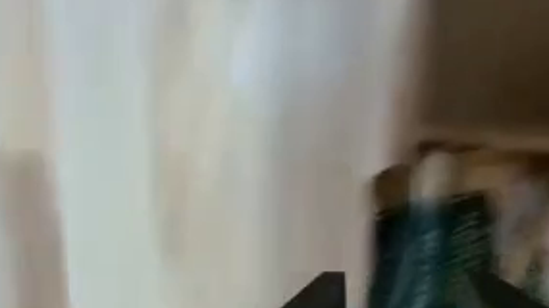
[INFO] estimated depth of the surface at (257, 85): 22.9 centimetres
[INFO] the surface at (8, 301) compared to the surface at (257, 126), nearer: The surface at (257, 126)
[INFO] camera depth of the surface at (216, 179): 24.5 centimetres
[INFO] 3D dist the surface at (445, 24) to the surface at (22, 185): 18.6 centimetres
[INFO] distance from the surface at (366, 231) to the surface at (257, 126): 8.5 centimetres
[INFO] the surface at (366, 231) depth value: 16.0 centimetres
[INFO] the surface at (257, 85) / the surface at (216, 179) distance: 4.1 centimetres
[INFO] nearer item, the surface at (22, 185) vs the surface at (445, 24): The surface at (445, 24)
